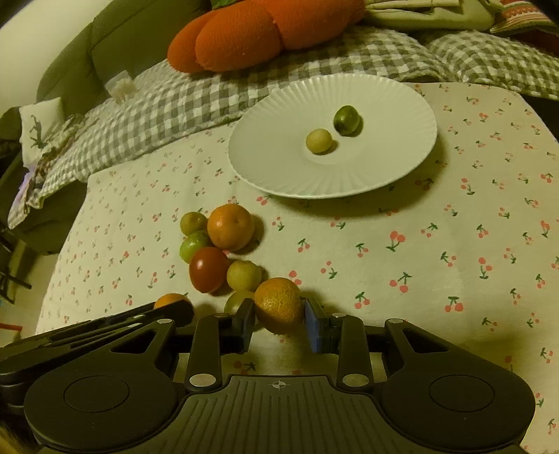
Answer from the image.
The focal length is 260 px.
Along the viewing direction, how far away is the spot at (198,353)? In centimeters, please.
7.0 centimeters
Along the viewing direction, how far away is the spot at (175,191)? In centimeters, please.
30.9 centimeters
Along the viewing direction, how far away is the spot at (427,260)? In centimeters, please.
17.2 centimeters
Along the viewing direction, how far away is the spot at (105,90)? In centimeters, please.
78.3 centimeters
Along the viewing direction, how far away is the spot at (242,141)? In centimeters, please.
26.4 centimeters
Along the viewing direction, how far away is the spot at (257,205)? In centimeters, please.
25.3 centimeters
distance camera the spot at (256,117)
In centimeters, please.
28.3 centimeters
